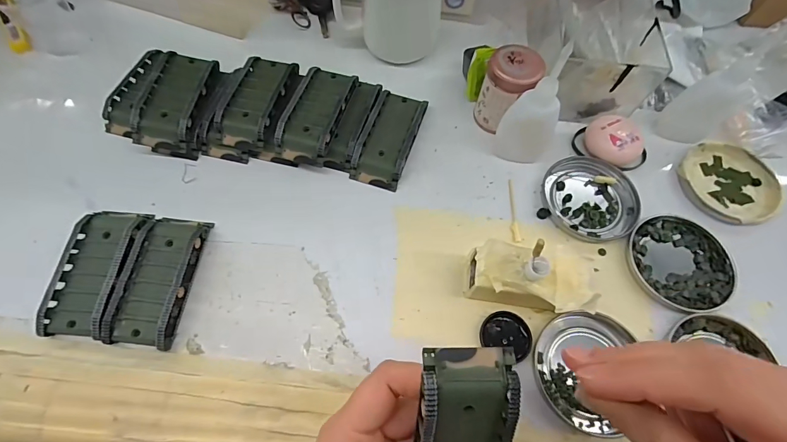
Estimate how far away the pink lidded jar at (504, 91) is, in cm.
33.8
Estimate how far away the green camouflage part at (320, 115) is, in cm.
34.2
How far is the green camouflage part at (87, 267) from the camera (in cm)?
28.0
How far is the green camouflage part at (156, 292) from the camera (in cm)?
28.0
